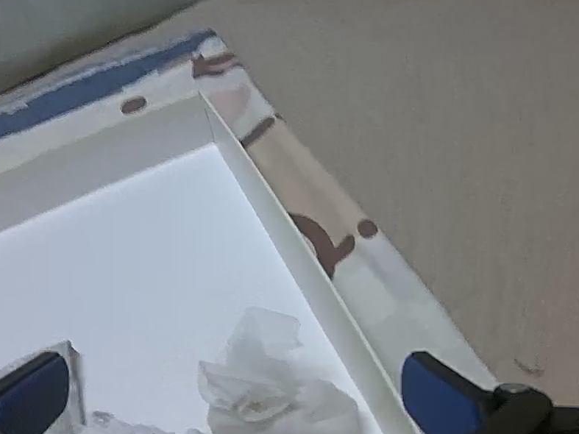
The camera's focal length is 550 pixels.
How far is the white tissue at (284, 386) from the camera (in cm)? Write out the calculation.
Real size ≈ 7.3 cm
Endpoints: (199, 373), (350, 397)
Apparent size = √((350 − 199)² + (397 − 373)²) = 153 px
Depth = focal length × real size / apparent size = 550 × 7.3 / 153 = 26.2 cm
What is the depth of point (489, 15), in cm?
53.2
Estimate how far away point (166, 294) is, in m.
0.35
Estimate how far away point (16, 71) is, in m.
0.63
